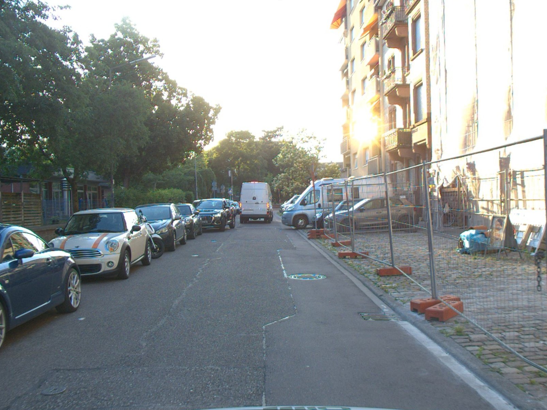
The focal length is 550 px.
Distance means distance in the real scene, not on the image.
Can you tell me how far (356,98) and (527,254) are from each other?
37.5 metres

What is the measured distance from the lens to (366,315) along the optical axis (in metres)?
7.81

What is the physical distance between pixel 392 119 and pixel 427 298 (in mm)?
30007

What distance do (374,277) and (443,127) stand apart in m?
12.7

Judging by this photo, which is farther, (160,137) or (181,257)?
(160,137)

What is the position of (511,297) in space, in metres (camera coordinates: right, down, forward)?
(3.54, 1.32, 8.20)

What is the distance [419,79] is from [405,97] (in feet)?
11.6

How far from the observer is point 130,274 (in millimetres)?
11589

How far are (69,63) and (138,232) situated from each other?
18.4ft

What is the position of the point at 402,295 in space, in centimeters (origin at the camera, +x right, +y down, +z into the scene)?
(208, 139, 891)

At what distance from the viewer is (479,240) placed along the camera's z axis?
13.5 m

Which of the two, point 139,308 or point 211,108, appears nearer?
point 139,308

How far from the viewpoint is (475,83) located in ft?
60.6

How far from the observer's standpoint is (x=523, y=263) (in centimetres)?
1159

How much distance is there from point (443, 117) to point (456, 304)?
15.9 m

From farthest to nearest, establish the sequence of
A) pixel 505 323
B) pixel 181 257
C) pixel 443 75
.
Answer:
pixel 443 75
pixel 181 257
pixel 505 323

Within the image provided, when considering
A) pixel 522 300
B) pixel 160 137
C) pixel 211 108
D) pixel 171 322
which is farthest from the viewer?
pixel 211 108

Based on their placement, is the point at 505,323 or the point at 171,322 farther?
the point at 171,322

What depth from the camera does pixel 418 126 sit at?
28.4 metres

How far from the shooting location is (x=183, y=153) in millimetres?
39924

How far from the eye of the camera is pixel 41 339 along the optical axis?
21.4 ft

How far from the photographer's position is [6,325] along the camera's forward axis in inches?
234

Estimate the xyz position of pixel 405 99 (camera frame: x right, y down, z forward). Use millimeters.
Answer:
(7979, -6067, 33295)
